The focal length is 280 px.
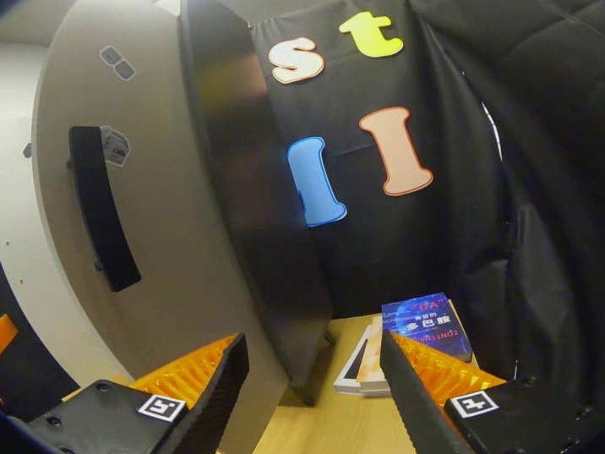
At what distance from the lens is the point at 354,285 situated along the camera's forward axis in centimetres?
90.3

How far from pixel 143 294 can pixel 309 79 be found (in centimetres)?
88.9

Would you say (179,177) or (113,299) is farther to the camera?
(179,177)

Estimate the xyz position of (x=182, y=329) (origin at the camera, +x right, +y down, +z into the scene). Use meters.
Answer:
(-0.128, 0.123, 0.248)

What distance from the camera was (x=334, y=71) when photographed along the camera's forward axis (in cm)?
78.0

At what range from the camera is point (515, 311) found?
62.6 centimetres

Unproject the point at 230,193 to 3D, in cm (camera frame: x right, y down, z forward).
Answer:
(-10.5, -5.5, 38.0)

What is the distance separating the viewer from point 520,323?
0.60 m

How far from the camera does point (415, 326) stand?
0.53m

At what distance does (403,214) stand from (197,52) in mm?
758

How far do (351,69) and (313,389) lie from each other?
108.0 centimetres

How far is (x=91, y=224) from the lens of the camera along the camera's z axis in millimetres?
154

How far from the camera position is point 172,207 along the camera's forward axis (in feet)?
0.93

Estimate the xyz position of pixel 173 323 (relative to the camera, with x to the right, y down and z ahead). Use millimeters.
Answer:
(-134, 112, 240)

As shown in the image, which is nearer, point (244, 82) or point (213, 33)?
point (213, 33)

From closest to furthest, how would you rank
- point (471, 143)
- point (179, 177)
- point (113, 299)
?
point (113, 299) → point (179, 177) → point (471, 143)

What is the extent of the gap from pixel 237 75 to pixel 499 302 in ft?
3.47

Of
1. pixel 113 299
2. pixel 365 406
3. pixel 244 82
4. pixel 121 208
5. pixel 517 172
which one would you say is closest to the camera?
pixel 113 299

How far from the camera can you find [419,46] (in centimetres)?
69.3

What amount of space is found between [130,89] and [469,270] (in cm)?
102.1

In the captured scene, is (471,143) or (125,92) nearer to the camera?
(125,92)

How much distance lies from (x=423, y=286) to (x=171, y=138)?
0.90m

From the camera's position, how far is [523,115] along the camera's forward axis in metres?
0.43
